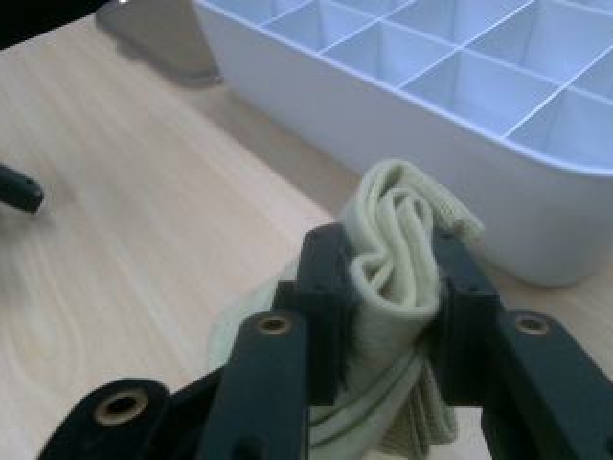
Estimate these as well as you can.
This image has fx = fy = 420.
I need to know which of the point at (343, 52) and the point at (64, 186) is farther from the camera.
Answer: point at (64, 186)
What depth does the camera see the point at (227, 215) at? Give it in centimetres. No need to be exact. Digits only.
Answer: 26
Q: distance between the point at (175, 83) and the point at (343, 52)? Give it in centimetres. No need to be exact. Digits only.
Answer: 17
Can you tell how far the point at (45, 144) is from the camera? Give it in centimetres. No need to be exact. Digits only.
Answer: 33
